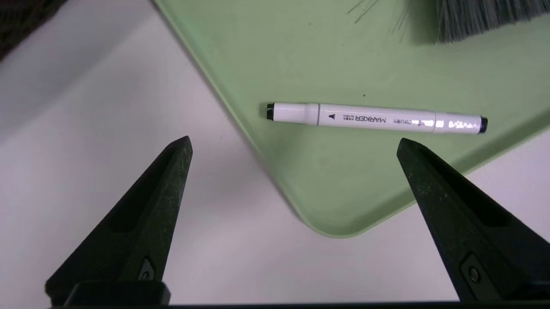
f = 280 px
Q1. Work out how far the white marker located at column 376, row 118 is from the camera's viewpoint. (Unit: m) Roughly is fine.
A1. 0.19 m

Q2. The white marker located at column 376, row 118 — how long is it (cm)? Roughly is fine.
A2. 15 cm

